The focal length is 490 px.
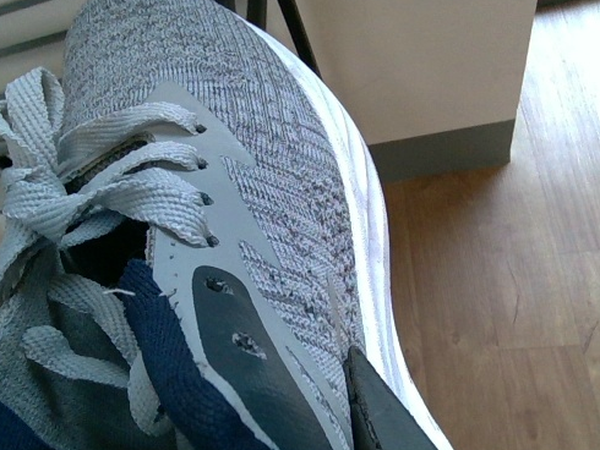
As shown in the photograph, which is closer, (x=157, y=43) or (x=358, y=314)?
(x=358, y=314)

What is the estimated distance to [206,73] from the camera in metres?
0.130

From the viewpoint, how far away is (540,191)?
2.286 ft

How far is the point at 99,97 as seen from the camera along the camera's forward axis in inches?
5.07

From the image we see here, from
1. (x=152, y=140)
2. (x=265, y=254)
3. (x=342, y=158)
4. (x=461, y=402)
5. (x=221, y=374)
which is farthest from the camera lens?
(x=461, y=402)

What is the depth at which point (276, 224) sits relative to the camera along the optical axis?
9.5 centimetres

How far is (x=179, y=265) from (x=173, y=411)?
2.3 cm

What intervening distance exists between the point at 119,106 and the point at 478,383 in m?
0.592

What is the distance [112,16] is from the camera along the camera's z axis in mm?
156

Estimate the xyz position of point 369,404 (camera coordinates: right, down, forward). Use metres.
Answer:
(0.011, 0.028, 0.074)

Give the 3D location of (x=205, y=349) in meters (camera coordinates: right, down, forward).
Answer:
(-0.013, 0.017, 0.064)

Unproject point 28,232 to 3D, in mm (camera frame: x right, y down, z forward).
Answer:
(-52, 2, 92)

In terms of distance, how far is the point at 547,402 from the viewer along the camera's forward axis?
1.869ft

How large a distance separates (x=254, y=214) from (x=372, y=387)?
0.038 m

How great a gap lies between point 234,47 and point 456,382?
571 millimetres

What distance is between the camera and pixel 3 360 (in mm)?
88

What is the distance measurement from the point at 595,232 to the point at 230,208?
0.691 m

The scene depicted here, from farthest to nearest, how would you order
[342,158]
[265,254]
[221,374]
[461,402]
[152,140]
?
[461,402] > [342,158] > [152,140] > [265,254] > [221,374]

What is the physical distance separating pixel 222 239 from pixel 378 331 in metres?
0.050

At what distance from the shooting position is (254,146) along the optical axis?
0.112 m

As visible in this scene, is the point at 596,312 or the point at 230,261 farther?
the point at 596,312

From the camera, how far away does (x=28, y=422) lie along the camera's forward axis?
0.088m
